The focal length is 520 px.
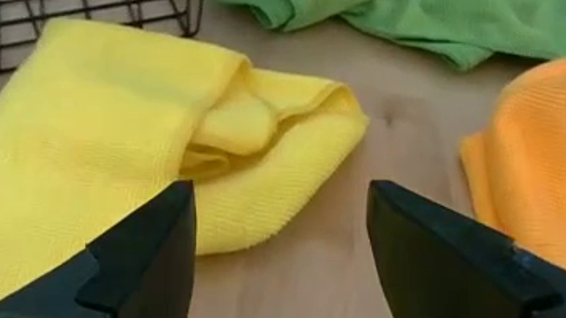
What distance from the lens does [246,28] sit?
337mm

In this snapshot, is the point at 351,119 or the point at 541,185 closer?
the point at 541,185

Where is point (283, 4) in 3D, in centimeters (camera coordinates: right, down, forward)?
(0.0, -9.5, 31.3)

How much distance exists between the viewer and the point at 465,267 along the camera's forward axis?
7.3 centimetres

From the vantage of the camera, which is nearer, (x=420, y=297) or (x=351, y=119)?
(x=420, y=297)

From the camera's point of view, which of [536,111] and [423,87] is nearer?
[536,111]

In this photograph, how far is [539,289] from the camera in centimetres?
6.6

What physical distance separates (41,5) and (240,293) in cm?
25.1

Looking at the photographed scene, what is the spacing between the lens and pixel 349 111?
0.277 metres

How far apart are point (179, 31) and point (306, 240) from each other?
17.2 centimetres

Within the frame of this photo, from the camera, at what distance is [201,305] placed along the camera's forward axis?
211 millimetres

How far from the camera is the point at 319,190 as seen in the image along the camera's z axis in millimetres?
254

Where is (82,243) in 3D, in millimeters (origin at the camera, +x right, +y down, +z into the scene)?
(-73, 31, 187)

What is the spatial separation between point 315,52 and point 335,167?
0.108 m

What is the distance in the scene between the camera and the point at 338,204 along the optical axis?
9.81 inches

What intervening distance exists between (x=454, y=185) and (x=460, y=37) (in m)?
0.104

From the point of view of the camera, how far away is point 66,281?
0.065 meters

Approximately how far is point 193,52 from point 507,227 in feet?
0.532

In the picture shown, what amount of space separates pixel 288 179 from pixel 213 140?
3.6 cm

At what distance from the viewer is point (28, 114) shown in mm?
210

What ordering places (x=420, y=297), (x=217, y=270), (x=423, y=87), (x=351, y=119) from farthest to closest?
1. (x=423, y=87)
2. (x=351, y=119)
3. (x=217, y=270)
4. (x=420, y=297)

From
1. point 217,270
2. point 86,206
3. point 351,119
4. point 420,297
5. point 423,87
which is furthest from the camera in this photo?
point 423,87

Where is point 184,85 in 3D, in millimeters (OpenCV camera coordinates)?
(-47, -34, 239)
